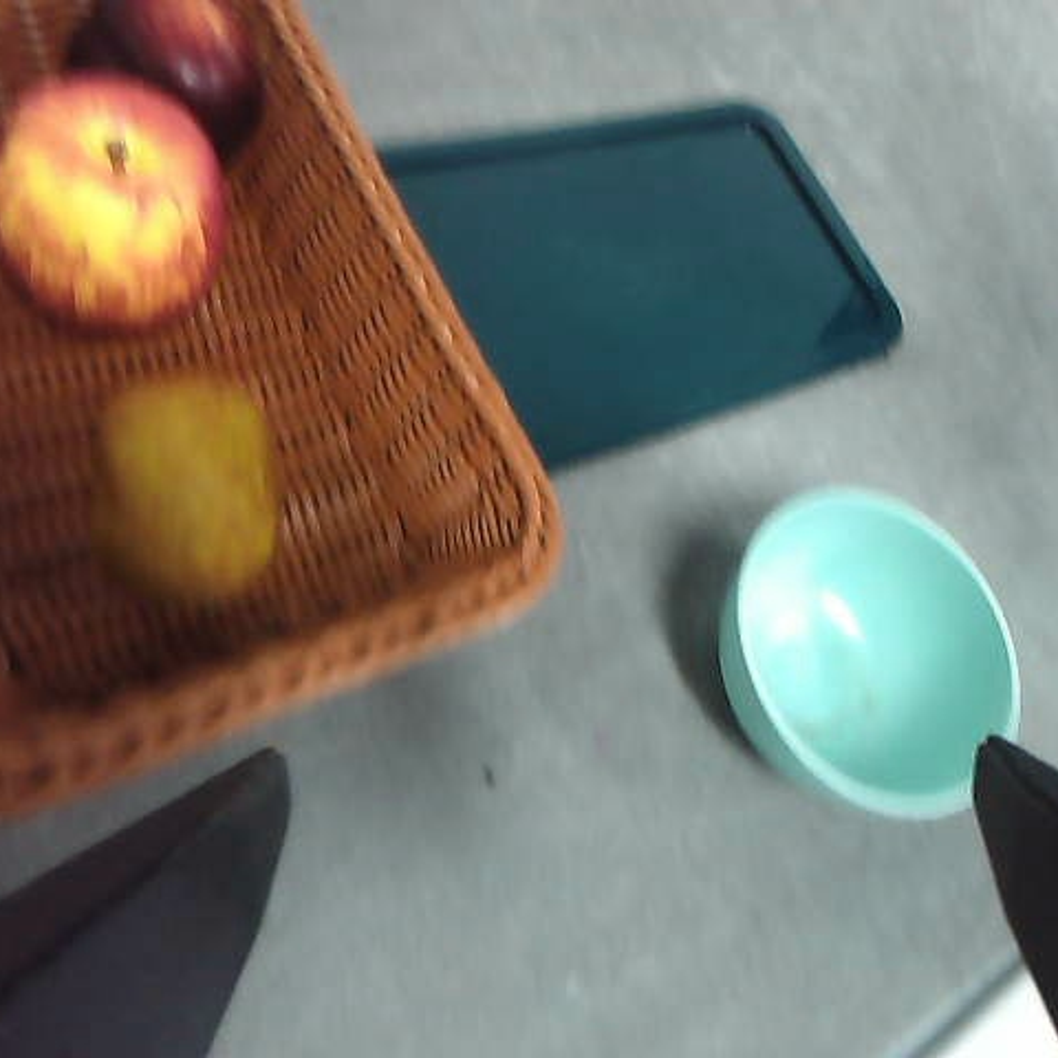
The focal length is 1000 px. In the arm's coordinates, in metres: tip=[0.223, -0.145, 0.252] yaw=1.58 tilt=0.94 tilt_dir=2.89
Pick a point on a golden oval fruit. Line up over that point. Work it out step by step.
Golden oval fruit: at (186, 486)
Spot straight below the gripper: (390, 990)
Gap right in the image ≈ -0.083 m
Gap up in the image ≈ 0.124 m
Image right, in the arm's axes = (cos(yaw), sin(yaw)) = (cos(1.58), sin(1.58)) = (-0.009, 1.000)
Image up, in the arm's axes = (-sin(yaw), cos(yaw)) = (-1.000, -0.009)
Move = gap right * image right + gap up * image up = -0.083 * (-0.009, 1.000) + 0.124 * (-1.000, -0.009) = (-0.123, -0.084) m
Goal = tip + move = (0.223, -0.145) + (-0.123, -0.084) = (0.100, -0.229) m
Length of the move = sqrt((-0.123)^2 + (-0.084)^2) = 0.149 m
Lined up before moving (within 0.02 m)? 0.149 >= 0.02, so no
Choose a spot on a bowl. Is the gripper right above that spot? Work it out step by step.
Bowl: at (869, 651)
Spot straight below the gripper: (390, 990)
Gap right in the image ≈ 0.185 m
Gap up in the image ≈ 0.138 m
Image right, in the arm's axes = (cos(yaw), sin(yaw)) = (cos(1.58), sin(1.58)) = (-0.009, 1.000)
Image up, in the arm's axes = (-sin(yaw), cos(yaw)) = (-1.000, -0.009)
Move = gap right * image right + gap up * image up = 0.185 * (-0.009, 1.000) + 0.138 * (-1.000, -0.009) = (-0.140, 0.184) m
Goal = tip + move = (0.223, -0.145) + (-0.140, 0.184) = (0.083, 0.039) m
Length of the move = sqrt((-0.140)^2 + 0.184^2) = 0.231 m
Lined up (within 0.02 m)? 0.231 >= 0.02, so no
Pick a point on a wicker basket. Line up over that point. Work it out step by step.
Wicker basket: at (355, 552)
Spot straight below the gripper: (390, 990)
Gap right in the image ≈ -0.033 m
Gap up in the image ≈ 0.138 m
Image right, in the arm's axes = (cos(yaw), sin(yaw)) = (cos(1.58), sin(1.58)) = (-0.009, 1.000)
Image up, in the arm's axes = (-sin(yaw), cos(yaw)) = (-1.000, -0.009)
Move = gap right * image right + gap up * image up = -0.033 * (-0.009, 1.000) + 0.138 * (-1.000, -0.009) = (-0.138, -0.034) m
Goal = tip + move = (0.223, -0.145) + (-0.138, -0.034) = (0.085, -0.179) m
Length of the move = sqrt((-0.138)^2 + (-0.034)^2) = 0.142 m
Lined up before moving (within 0.02 m)? 0.142 >= 0.02, so no
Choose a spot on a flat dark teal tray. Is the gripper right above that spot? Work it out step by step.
Flat dark teal tray: at (631, 265)
Spot straight below the gripper: (390, 990)
Gap right in the image ≈ 0.071 m
Gap up in the image ≈ 0.311 m
Image right, in the arm's axes = (cos(yaw), sin(yaw)) = (cos(1.58), sin(1.58)) = (-0.009, 1.000)
Image up, in the arm's axes = (-sin(yaw), cos(yaw)) = (-1.000, -0.009)
Move = gap right * image right + gap up * image up = 0.071 * (-0.009, 1.000) + 0.311 * (-1.000, -0.009) = (-0.312, 0.068) m
Goal = tip + move = (0.223, -0.145) + (-0.312, 0.068) = (-0.089, -0.077) m
Length of the move = sqrt((-0.312)^2 + 0.068^2) = 0.319 m
Lined up (within 0.02 m)? 0.319 >= 0.02, so no
